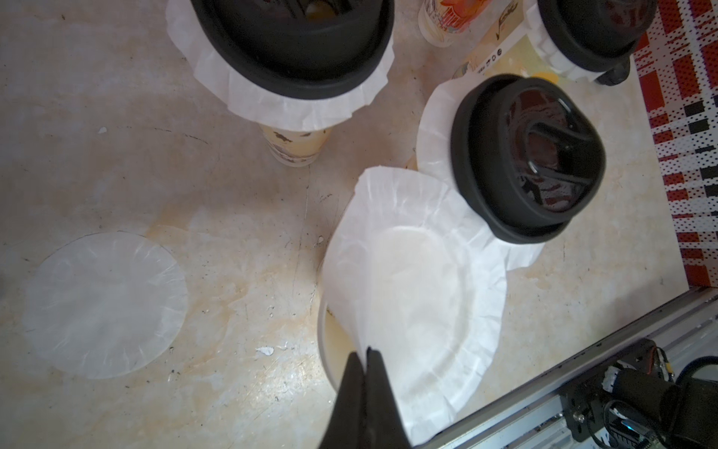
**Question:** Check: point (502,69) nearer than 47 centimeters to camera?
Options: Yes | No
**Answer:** Yes

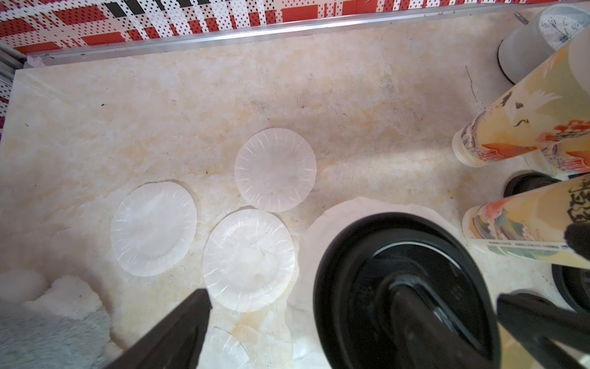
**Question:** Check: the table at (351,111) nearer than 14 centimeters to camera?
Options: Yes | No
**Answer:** No

